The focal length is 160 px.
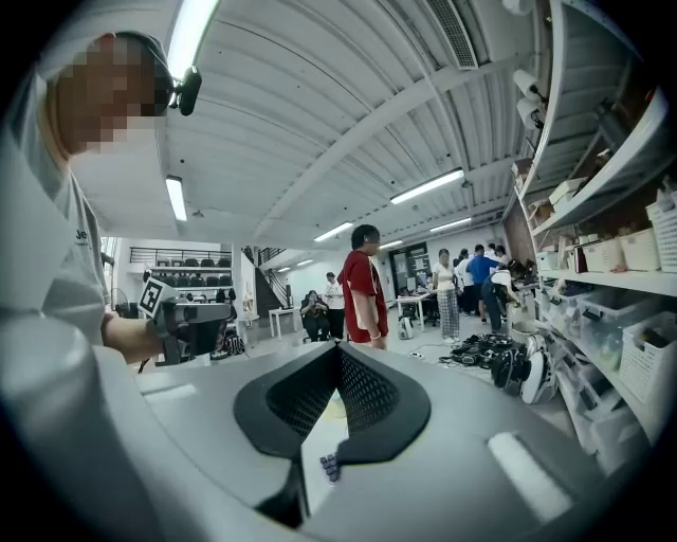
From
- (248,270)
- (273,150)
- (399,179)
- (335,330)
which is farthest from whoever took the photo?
(248,270)

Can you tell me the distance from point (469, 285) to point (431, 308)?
1114 mm

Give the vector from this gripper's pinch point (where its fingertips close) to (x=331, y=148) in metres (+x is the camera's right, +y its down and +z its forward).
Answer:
(-0.084, -1.495, 1.610)

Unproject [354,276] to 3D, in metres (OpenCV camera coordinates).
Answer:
(0.110, 0.080, 1.091)

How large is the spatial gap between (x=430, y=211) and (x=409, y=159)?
92.46 inches

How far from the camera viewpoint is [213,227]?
3.282 m

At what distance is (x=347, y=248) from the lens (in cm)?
475.9

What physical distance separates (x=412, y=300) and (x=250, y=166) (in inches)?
148.94

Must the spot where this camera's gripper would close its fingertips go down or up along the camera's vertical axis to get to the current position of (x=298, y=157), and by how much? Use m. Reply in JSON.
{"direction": "up", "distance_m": 1.500}

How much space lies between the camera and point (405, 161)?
2.095 m

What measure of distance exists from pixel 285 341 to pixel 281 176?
3588mm

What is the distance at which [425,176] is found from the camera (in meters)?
2.442

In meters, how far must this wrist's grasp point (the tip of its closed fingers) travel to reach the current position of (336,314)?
3.551

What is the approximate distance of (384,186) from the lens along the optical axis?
2.771 m

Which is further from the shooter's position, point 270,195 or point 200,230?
point 200,230

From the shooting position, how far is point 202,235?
3.290 m

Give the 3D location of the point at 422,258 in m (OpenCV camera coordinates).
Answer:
(2.640, -0.201, 4.692)

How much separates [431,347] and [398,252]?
10.781ft

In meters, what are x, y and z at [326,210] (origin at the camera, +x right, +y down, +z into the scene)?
(-0.283, -1.230, 3.441)

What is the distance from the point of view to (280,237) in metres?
4.548

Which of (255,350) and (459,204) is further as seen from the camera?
(459,204)

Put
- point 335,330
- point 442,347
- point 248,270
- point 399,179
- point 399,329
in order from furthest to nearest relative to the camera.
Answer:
1. point 248,270
2. point 335,330
3. point 399,329
4. point 399,179
5. point 442,347

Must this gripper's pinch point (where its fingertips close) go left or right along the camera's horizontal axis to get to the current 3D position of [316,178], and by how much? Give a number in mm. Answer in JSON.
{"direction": "left", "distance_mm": 304}

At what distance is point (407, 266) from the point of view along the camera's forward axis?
481.4 cm

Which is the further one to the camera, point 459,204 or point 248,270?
point 248,270

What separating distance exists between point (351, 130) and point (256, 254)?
5208mm

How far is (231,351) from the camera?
2.638 m
